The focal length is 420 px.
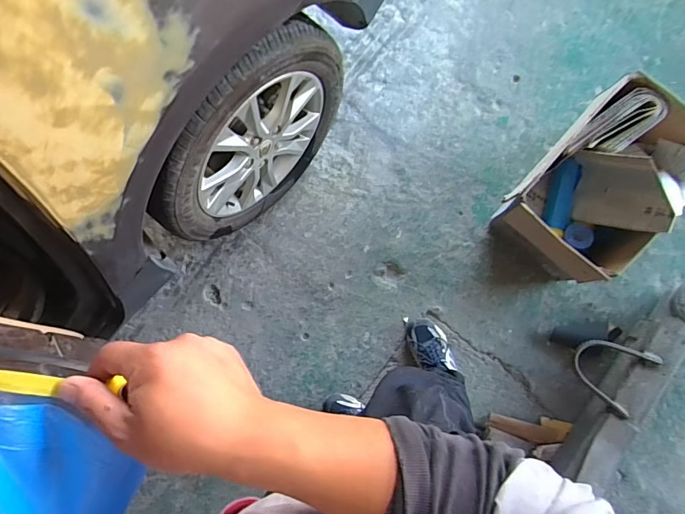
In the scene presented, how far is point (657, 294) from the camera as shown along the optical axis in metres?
1.21

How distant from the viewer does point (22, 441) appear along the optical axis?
0.29 m

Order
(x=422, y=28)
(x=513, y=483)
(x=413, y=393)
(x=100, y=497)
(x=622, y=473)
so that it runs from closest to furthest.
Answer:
(x=513, y=483) < (x=100, y=497) < (x=413, y=393) < (x=622, y=473) < (x=422, y=28)

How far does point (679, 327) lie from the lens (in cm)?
114.7

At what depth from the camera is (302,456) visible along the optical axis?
0.28 metres

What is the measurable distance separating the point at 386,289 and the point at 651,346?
739mm

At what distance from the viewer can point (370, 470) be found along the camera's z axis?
276 mm

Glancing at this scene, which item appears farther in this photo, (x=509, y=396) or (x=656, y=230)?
(x=509, y=396)

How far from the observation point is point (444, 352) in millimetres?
1231

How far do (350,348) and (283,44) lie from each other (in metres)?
0.87

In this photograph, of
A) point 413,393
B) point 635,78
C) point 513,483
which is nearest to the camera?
point 513,483

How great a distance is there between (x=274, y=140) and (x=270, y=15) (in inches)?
16.53

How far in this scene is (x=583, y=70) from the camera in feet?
4.37

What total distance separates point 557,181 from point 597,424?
68.4 cm

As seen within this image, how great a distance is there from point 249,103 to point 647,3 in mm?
1334

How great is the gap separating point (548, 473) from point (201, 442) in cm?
24.1

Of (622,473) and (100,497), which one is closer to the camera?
(100,497)

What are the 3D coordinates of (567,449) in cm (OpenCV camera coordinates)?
(59.2, 50.5, 111.5)

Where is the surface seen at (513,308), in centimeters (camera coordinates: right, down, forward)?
(51.7, 15.7, 128.4)

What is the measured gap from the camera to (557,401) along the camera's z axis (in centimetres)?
125.3

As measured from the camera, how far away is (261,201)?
4.220 feet

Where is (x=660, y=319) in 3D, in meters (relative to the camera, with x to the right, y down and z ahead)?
(0.891, 0.176, 1.188)

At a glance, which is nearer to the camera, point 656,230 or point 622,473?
point 656,230
